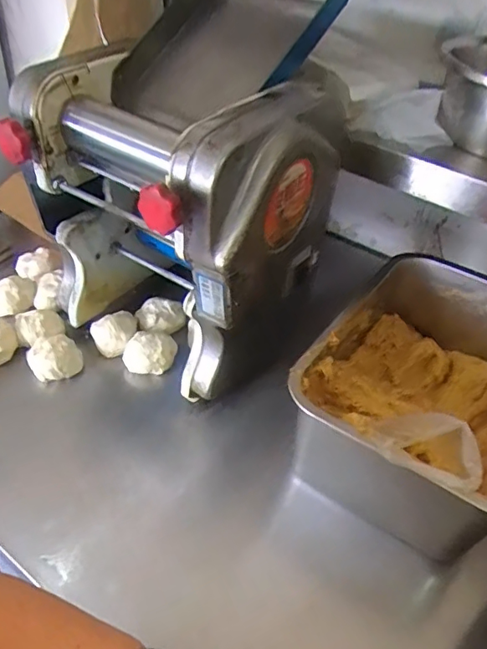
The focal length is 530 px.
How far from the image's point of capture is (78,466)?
2.400 ft

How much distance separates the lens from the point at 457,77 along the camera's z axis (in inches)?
25.81

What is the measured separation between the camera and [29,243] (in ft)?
2.875

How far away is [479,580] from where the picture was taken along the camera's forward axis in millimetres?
693

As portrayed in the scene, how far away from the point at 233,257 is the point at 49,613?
349 millimetres

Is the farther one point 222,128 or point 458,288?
point 458,288

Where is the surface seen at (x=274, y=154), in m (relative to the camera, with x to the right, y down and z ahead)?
(0.029, -0.159, 0.516)

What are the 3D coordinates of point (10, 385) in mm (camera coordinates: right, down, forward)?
(-327, 85, 725)

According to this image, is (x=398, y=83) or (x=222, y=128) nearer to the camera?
(x=222, y=128)

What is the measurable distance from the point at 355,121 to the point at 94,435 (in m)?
0.538

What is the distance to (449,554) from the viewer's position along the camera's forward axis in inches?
22.17

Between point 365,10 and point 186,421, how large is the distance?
0.652 meters

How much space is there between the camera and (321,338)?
1.994 feet

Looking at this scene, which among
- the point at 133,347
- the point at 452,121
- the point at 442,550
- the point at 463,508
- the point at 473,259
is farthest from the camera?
the point at 473,259

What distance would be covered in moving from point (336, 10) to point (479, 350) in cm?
49.8

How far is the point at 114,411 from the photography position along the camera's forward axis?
2.447ft

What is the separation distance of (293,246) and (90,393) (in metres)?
0.351

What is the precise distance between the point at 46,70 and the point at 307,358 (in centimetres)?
42.0

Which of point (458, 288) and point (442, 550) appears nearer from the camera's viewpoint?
point (442, 550)

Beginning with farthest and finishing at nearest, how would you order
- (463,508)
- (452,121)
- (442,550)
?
(452,121)
(442,550)
(463,508)

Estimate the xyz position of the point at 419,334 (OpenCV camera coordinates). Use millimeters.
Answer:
(253, 16, 782)

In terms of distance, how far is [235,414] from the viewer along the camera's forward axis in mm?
728

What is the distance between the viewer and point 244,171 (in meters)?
0.503
